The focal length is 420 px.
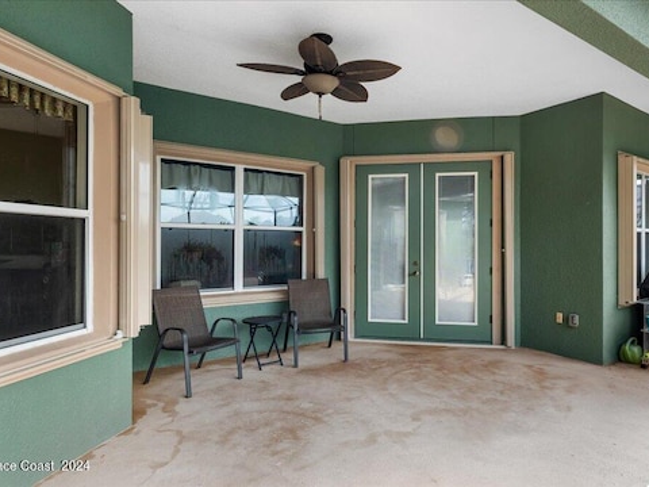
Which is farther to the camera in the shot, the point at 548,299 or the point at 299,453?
the point at 548,299

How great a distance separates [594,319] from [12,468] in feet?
15.2

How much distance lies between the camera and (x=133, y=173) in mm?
2857

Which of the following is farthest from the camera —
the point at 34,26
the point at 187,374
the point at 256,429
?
the point at 187,374

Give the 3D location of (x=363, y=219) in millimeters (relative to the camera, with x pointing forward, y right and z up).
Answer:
(5375, 506, 302)

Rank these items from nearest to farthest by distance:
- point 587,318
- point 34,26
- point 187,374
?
point 34,26, point 187,374, point 587,318

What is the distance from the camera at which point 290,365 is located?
4298mm

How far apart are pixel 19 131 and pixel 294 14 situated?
1.75 m

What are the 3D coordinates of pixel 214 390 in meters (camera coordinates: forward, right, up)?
(3.64, -0.91, -1.23)

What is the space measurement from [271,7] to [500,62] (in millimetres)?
1926

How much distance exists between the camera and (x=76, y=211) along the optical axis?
2.63 meters

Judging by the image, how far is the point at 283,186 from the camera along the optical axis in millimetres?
5154

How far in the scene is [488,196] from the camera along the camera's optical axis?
4.94 metres

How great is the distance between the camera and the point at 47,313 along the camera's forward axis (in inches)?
99.4

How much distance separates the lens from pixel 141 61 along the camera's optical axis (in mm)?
3741

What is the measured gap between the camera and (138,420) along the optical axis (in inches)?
121

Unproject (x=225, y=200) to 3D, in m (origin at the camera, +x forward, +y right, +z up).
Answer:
(4.77, -1.07, 0.47)

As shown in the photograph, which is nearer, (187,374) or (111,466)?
(111,466)

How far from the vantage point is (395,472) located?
7.27 feet

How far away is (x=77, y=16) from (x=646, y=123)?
213 inches

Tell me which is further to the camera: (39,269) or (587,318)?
(587,318)

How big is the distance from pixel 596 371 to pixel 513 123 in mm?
2885

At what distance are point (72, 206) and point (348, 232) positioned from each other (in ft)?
10.6
